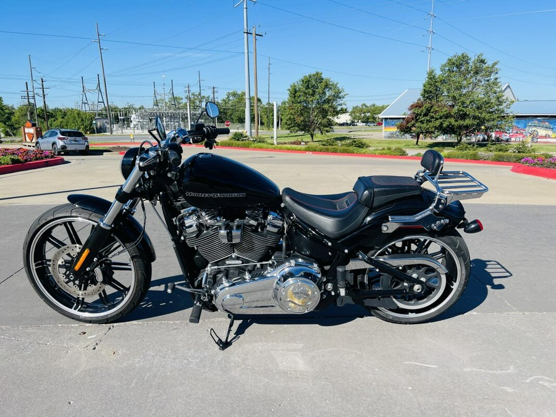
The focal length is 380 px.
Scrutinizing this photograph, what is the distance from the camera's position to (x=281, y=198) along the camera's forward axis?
2660 millimetres

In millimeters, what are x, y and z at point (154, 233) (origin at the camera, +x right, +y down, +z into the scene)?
(-1723, 345, 5301)

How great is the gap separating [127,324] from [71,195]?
1.09m

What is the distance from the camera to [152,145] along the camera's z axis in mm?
2662

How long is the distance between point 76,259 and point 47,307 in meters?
0.77

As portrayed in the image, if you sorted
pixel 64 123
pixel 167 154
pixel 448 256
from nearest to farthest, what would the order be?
pixel 167 154, pixel 448 256, pixel 64 123

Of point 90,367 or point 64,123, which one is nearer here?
point 90,367

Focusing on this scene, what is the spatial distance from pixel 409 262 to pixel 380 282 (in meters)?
0.29

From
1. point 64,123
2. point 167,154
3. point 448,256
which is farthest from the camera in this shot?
point 64,123

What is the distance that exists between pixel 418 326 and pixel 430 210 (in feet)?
3.22

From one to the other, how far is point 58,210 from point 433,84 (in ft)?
95.4

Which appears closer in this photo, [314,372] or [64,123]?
[314,372]

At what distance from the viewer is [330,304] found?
3080 mm

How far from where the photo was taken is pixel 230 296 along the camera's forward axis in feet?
8.41

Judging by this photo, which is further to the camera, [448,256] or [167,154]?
[448,256]

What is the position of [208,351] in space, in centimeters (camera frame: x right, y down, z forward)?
(-49, 101, 267)

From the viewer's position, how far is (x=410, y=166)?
14539 millimetres

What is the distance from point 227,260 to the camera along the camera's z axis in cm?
265

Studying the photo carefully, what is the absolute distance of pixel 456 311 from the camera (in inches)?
127

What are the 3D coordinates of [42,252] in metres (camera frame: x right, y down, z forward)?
(-1.84, 0.34, 2.95)

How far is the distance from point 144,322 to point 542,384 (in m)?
2.79

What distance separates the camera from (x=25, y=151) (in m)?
13.8

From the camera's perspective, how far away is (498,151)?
69.1ft
